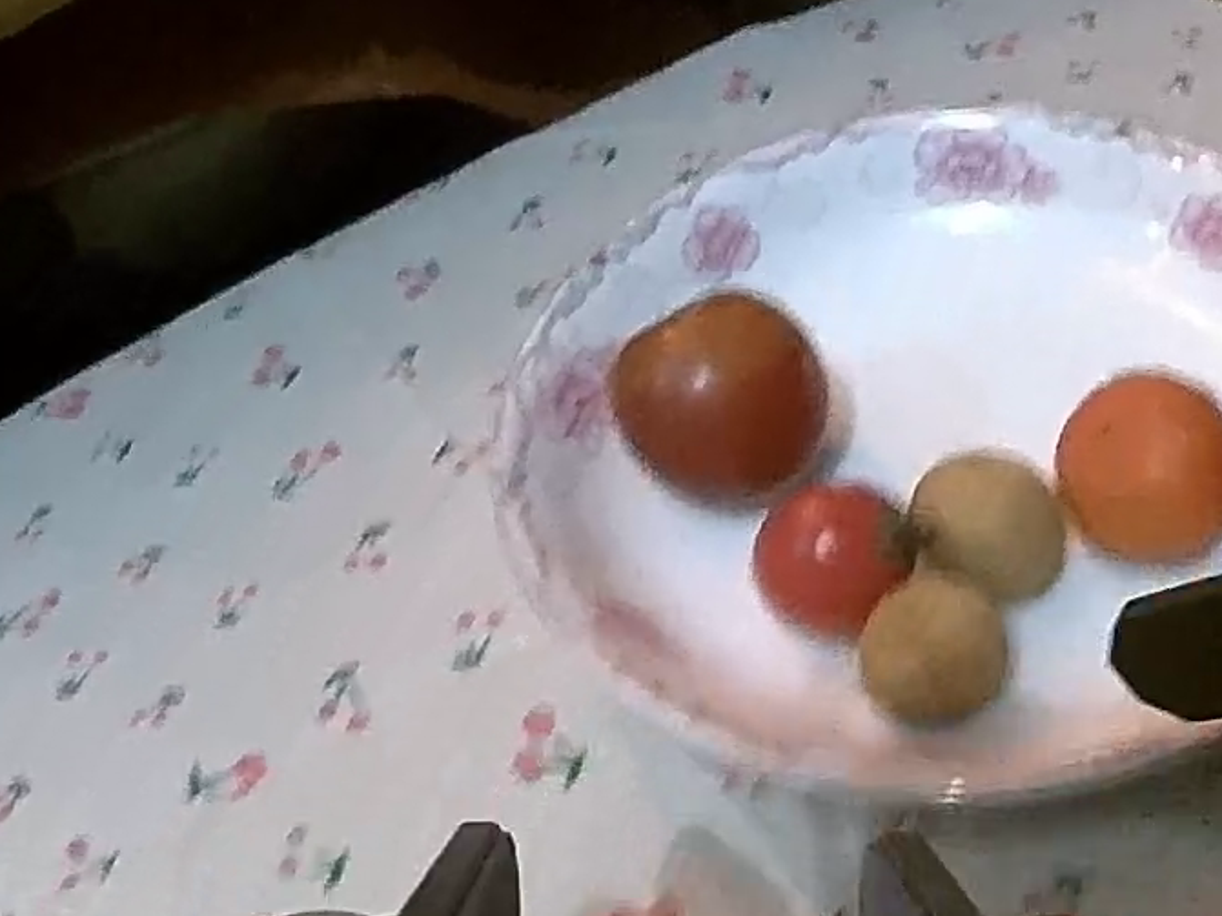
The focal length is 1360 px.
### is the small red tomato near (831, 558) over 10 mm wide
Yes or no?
yes

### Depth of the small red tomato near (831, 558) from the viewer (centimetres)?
23.1 cm

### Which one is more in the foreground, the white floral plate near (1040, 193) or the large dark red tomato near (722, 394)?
the large dark red tomato

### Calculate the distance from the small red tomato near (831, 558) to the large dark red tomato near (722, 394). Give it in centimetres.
4.0 cm

